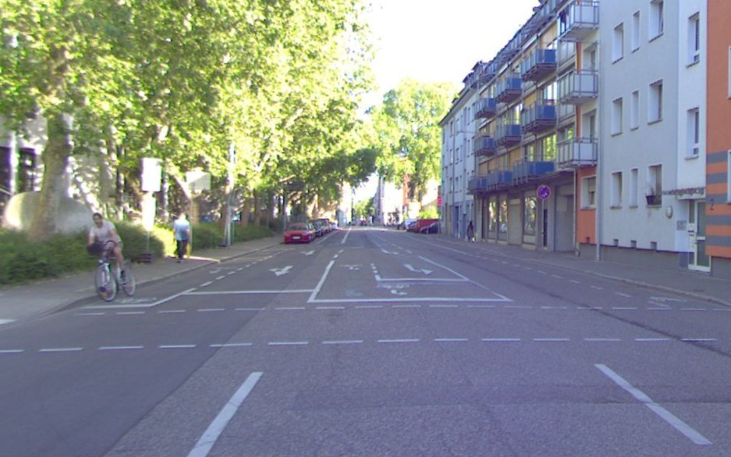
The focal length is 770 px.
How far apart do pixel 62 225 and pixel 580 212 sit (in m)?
20.7

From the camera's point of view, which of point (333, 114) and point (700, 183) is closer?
point (700, 183)

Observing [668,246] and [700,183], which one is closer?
[700,183]

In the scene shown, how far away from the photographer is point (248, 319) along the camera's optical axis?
12411mm

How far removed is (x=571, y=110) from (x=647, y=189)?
437 inches

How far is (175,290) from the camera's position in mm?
18451

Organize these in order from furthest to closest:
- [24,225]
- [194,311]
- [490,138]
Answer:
[490,138]
[24,225]
[194,311]

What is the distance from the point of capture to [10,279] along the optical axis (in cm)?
1785

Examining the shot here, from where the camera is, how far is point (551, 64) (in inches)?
1503

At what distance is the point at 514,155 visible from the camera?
49.0 meters

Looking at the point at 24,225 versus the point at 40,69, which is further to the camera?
the point at 40,69

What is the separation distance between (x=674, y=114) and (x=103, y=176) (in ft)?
122

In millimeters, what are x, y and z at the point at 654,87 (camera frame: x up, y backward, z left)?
(4627, -25426, -9888)

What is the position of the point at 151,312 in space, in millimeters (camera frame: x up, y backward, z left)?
(-1363, -13700, 3538)

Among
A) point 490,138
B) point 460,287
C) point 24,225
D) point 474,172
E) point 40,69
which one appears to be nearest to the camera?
point 460,287

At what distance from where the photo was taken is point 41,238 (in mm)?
21426

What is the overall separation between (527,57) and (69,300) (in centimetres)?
3047

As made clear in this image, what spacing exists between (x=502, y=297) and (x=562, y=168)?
19.9 m

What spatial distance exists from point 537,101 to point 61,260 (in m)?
25.0

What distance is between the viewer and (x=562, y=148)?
32.6 meters

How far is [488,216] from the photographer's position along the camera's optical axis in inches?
2285

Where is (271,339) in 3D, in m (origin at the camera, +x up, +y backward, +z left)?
(-1.37, -10.27, 1.18)

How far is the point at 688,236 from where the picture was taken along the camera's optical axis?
23.2 metres
